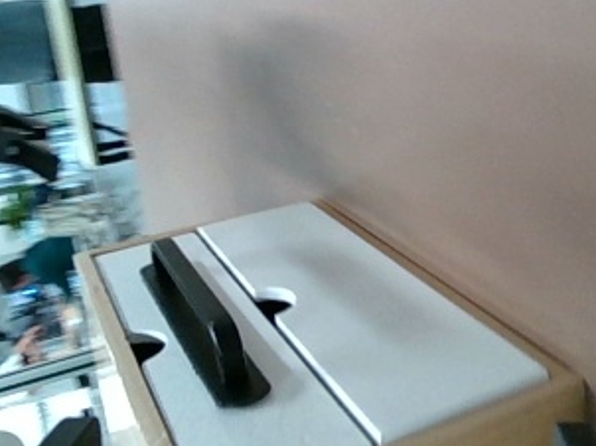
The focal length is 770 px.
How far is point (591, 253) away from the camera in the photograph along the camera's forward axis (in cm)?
35.6

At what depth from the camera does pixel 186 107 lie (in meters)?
1.080

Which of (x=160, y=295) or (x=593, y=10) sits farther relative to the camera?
(x=160, y=295)

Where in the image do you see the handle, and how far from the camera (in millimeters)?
[206, 322], 412 millimeters

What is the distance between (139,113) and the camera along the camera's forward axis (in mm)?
1450

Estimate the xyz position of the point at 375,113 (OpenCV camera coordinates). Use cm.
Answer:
(5.6, -7.8, 53.7)

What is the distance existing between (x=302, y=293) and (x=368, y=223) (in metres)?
0.115

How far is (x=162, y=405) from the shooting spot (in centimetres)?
40.6

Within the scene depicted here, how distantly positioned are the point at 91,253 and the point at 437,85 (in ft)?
1.001

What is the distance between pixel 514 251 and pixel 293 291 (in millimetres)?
153

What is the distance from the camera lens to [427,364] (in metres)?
0.408

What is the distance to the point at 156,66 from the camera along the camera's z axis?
1.222 metres

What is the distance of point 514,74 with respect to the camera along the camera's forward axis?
37.7 cm

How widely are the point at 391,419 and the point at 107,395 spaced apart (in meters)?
0.238

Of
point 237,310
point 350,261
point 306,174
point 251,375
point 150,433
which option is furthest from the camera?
point 306,174

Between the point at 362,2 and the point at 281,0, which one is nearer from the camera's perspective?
the point at 362,2

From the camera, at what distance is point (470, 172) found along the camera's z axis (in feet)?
1.439

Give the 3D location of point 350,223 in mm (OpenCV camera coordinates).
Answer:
(43, 0, 618)
